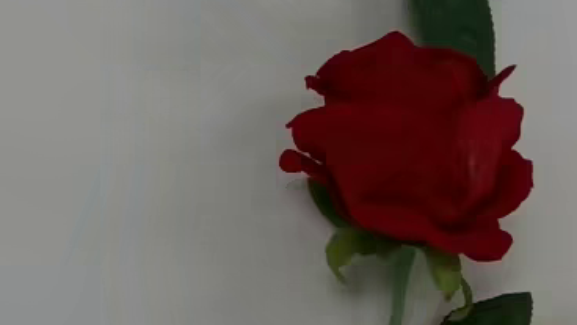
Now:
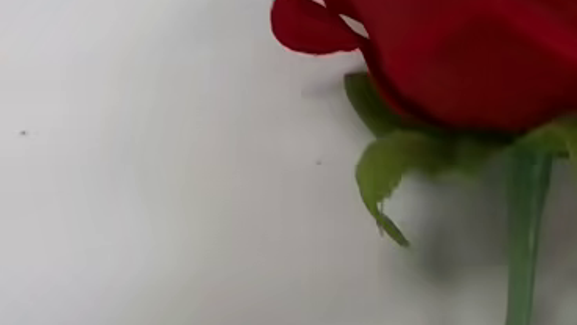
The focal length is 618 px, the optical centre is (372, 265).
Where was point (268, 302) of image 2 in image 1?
[269, 305]
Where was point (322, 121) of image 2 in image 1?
[299, 206]
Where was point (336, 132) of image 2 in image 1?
[306, 213]
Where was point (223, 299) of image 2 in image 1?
[245, 303]
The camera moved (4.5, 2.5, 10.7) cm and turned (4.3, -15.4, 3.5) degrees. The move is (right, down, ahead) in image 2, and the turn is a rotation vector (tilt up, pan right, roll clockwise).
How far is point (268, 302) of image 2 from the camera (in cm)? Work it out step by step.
In image 1: (269, 305)
Lens distortion: small
Corrected for the turn = (269, 305) rotated by (-4.3, 15.4, -3.5) degrees = (440, 353)
Parallax in x = 440 - 268 = 172 px
Pixels from centre = 440 - 372 = 68 px
Depth = (focal length × move right - pixels from centre × move ahead) / parallax = (618 × 4.5 - 68 × 10.7) / 172 = (2781 - 727.6) / 172 = 2053.4 / 172 = 11.9 cm
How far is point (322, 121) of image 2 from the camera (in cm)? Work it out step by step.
In image 1: (299, 206)
Lens distortion: small
Corrected for the turn = (299, 206) rotated by (-4.3, 15.4, -3.5) degrees = (464, 252)
Parallax in x = 464 - 322 = 142 px
Pixels from centre = 464 - 372 = 92 px
Depth = (focal length × move right - pixels from centre × move ahead) / parallax = (618 × 4.5 - 92 × 10.7) / 142 = (2781 - 984.4) / 142 = 1796.6 / 142 = 12.7 cm
